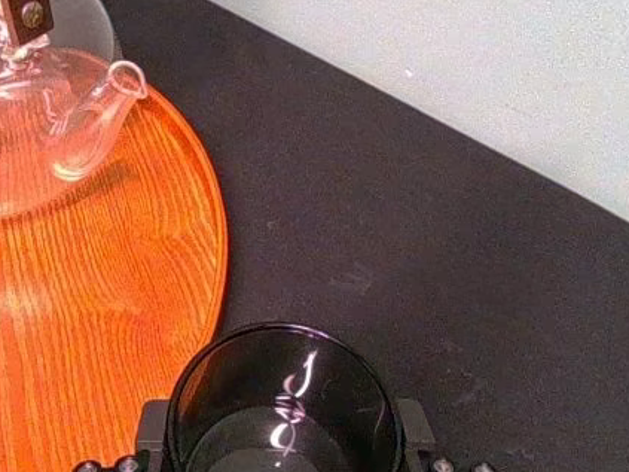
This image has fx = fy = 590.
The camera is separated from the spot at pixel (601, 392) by 250 mm.
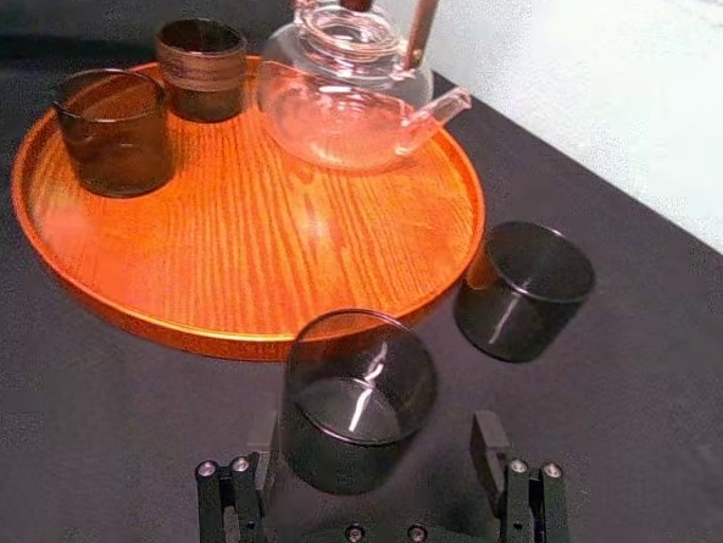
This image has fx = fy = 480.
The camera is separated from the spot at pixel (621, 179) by 458 mm.
